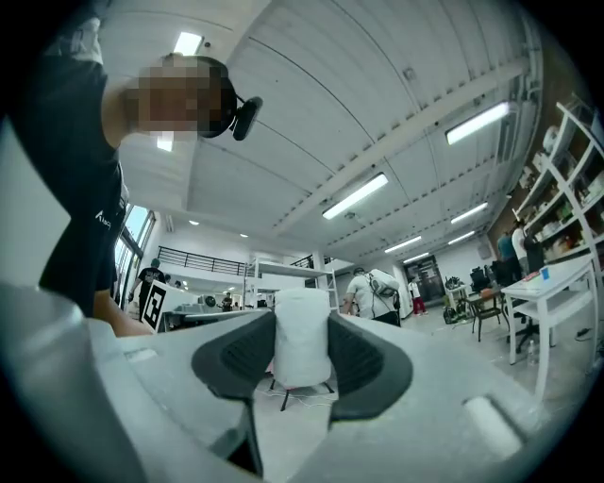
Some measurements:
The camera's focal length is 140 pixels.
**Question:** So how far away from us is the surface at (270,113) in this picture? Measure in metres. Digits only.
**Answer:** 1.29

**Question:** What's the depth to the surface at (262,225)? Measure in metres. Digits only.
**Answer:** 3.45

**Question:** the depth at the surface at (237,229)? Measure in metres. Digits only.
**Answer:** 3.23

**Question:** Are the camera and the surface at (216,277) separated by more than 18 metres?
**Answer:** no

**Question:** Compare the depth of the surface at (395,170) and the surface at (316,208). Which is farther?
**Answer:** surface at (316,208)

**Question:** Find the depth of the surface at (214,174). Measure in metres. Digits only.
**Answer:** 1.95

